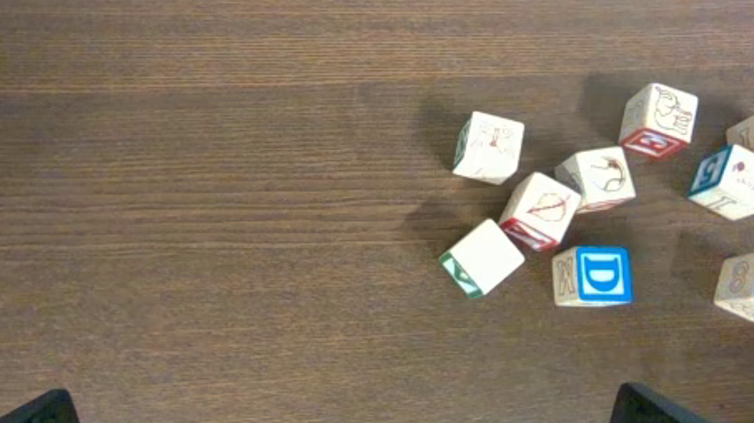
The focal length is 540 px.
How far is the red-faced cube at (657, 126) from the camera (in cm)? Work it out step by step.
Actual size ≈ 4.1 cm
Opposite edges: (650, 155), (667, 87)
Size in the image = sqrt((667 - 650)^2 + (155 - 87)^2) = 70 px
Depth = focal length * actual size / size in the image = 540 * 4.1 / 70 = 31.6 cm
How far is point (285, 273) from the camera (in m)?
0.314
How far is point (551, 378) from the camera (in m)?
0.308
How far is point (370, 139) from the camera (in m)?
0.337
